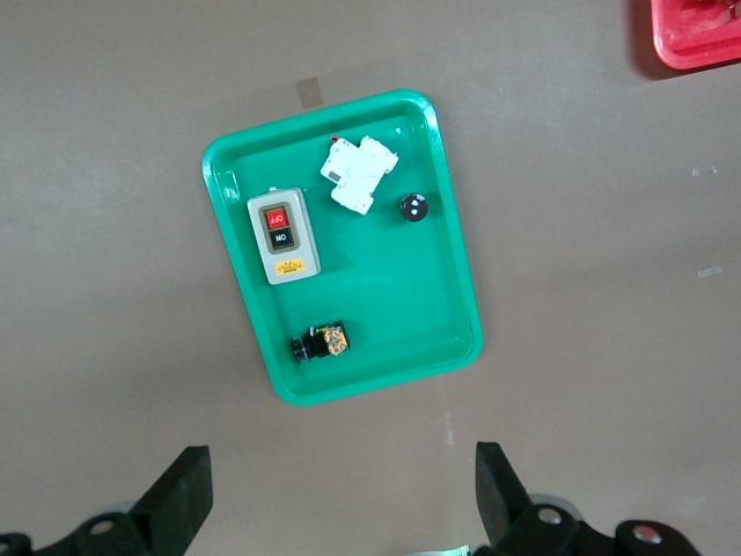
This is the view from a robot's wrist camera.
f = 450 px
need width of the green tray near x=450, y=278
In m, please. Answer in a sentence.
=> Width-wise, the green tray near x=450, y=278 comes in at 0.264 m.
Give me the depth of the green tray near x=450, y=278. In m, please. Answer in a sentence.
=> As far as I can tell, the green tray near x=450, y=278 is 0.546 m from the camera.
